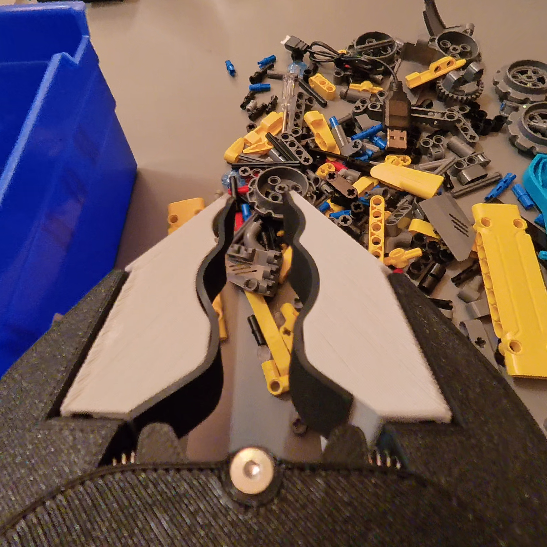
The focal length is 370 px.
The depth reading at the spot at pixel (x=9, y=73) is 7.0 inches.
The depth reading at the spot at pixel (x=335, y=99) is 10.1 inches.
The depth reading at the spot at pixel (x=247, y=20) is 11.7 inches.
